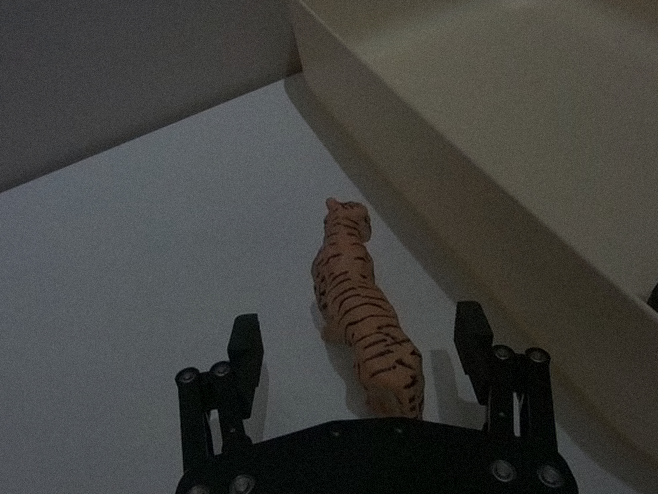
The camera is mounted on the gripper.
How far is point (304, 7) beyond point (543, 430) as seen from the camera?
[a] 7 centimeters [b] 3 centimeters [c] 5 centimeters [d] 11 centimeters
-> [d] 11 centimeters
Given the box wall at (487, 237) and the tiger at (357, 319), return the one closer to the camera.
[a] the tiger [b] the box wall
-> [a] the tiger
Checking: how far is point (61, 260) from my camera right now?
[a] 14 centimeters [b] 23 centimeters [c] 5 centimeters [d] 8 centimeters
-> [b] 23 centimeters
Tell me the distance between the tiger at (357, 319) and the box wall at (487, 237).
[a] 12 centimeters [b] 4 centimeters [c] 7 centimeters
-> [c] 7 centimeters
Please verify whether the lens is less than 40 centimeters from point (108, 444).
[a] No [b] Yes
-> [b] Yes
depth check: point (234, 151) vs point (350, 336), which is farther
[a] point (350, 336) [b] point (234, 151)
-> [b] point (234, 151)
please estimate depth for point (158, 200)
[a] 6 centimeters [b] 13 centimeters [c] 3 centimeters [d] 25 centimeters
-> [d] 25 centimeters
